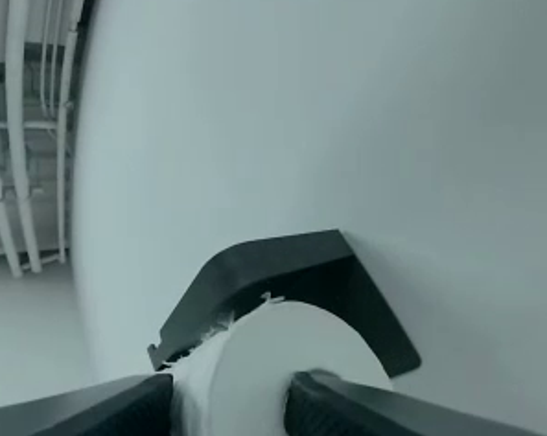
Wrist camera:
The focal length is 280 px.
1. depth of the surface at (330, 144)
187mm.
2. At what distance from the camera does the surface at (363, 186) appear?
172mm.
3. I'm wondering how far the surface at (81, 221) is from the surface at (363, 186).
1468mm.
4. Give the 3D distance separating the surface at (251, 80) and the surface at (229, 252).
181mm.
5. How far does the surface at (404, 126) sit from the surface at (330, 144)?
51mm.
